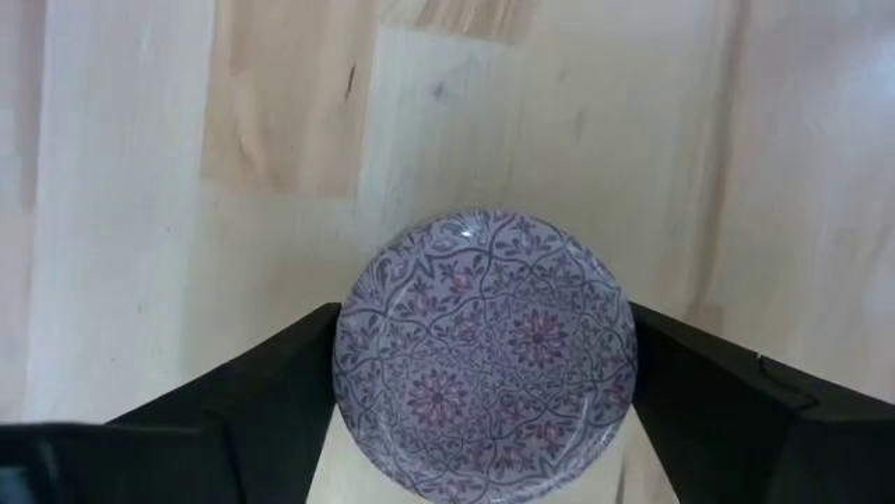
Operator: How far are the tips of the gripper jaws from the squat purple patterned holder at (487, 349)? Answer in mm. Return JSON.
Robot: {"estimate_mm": 19}
